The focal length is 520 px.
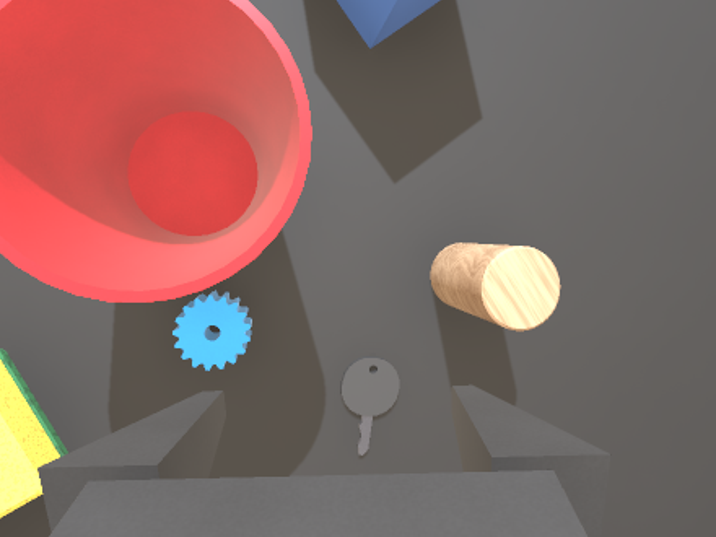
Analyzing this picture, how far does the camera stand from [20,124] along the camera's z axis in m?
0.15

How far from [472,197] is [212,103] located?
130 mm

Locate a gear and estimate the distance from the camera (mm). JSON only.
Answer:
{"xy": [209, 340], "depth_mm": 225}

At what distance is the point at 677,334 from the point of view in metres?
0.28

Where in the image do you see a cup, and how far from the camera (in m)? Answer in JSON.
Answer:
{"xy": [124, 127], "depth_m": 0.212}

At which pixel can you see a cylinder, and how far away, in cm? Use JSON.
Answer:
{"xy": [497, 283], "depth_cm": 19.5}

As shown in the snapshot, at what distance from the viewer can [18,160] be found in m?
0.15

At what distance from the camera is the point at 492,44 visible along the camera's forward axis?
0.26 metres

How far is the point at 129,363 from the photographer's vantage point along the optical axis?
238mm

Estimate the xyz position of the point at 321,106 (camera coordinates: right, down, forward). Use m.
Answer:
(-0.017, -0.077, 0.244)

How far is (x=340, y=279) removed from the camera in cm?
25.1

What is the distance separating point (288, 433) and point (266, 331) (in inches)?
1.96

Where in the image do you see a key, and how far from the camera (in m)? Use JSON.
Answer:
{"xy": [368, 392], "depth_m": 0.254}

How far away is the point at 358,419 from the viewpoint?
257mm

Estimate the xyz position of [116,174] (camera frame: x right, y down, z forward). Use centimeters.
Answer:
(-10.0, -3.9, 21.6)

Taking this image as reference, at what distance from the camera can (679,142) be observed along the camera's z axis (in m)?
0.28
